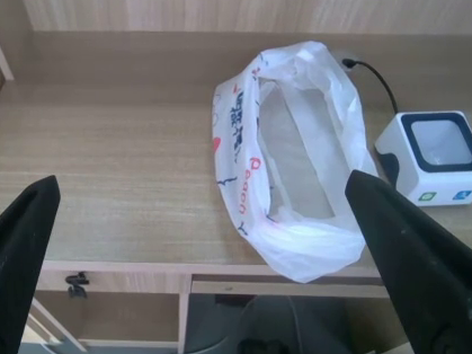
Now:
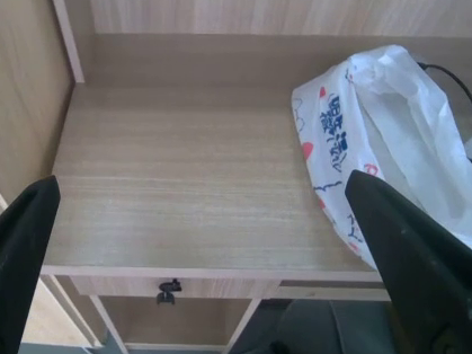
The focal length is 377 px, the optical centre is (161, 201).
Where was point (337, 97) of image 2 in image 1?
[242, 92]
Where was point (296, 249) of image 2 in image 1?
[196, 242]
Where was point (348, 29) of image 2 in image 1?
[281, 27]
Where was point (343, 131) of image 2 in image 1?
[241, 125]
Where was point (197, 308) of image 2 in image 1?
[152, 304]
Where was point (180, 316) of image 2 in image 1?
[135, 312]
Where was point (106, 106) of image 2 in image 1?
[31, 103]
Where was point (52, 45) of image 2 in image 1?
out of view
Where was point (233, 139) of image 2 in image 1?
[151, 134]
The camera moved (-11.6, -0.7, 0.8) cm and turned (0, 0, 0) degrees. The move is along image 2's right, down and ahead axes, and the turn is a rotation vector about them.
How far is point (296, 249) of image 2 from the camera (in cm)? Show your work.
Match in image 1: (196, 242)
Lens distortion: small
Without the rotation = (196, 242) rotated by (0, 0, 0) degrees = (196, 242)
Parallax in x = 196 − 296 = -100 px
Pixels from centre = 196 − 161 = 35 px
Depth = (focal length × move right − pixels from centre × move ahead) ÷ parallax = (377 × (-11.6) − 35 × 0.8) ÷ (-100) = (-4373.2 − 28) ÷ (-100) = -4401.2 ÷ (-100) = 44.0 cm
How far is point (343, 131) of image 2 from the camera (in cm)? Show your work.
Match in image 1: (241, 125)
Lens distortion: small
Without the rotation = (241, 125) rotated by (0, 0, 0) degrees = (241, 125)
Parallax in x = 241 − 343 = -102 px
Pixels from centre = 241 − 161 = 80 px
Depth = (focal length × move right − pixels from centre × move ahead) ÷ parallax = (377 × (-11.6) − 80 × 0.8) ÷ (-102) = (-4373.2 − 64) ÷ (-102) = -4437.2 ÷ (-102) = 43.5 cm
